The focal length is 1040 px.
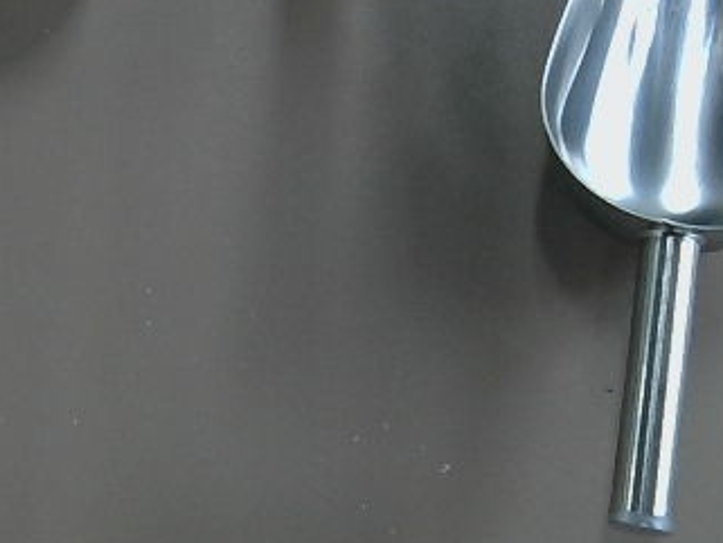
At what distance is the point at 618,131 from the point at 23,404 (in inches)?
9.24

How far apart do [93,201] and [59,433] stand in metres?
0.09

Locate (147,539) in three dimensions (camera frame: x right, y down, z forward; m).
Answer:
(-0.076, 0.095, 0.366)

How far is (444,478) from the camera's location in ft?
1.19

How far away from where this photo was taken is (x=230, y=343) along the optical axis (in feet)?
1.25

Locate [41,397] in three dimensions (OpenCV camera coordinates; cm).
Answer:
(-11.7, 4.6, 38.1)

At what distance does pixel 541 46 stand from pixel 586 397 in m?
0.13

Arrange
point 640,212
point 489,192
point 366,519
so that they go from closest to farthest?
point 640,212 → point 366,519 → point 489,192

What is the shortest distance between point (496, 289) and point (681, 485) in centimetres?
9.3

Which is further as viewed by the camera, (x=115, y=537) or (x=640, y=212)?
(x=115, y=537)

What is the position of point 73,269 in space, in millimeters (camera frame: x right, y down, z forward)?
(-108, -1, 391)

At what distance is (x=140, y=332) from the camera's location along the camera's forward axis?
384mm

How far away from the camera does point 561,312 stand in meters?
0.37

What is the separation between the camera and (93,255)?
0.39m

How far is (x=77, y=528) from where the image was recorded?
1.211 feet

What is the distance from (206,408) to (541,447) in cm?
12.1

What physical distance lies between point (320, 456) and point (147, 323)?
81 millimetres

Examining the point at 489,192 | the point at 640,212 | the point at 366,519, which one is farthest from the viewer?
the point at 489,192

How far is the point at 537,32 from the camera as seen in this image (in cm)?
40.0

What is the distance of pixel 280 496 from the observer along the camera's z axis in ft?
1.20

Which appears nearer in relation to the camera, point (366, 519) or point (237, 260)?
point (366, 519)

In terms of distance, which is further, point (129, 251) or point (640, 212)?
point (129, 251)

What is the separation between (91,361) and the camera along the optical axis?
383 mm
